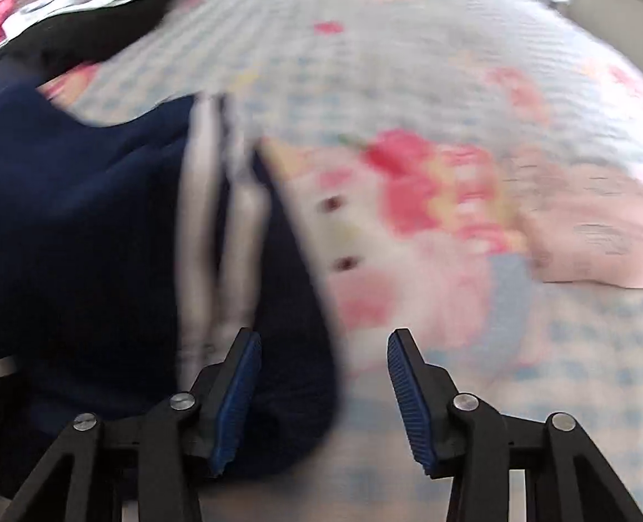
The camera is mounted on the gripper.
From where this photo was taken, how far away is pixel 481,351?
154 mm
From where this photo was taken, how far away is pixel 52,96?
217 mm
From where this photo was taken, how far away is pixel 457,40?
412 mm
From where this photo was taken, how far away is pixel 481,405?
73 mm
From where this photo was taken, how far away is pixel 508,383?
145 mm
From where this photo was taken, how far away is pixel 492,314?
167 mm
